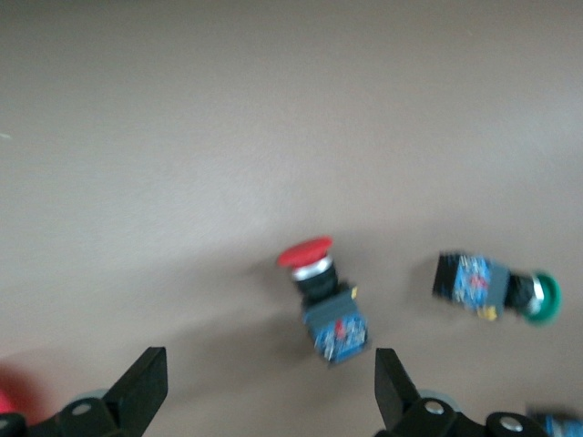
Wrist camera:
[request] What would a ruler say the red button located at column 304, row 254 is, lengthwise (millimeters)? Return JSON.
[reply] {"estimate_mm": 38}
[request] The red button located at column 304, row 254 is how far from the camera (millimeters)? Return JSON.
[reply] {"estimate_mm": 234}
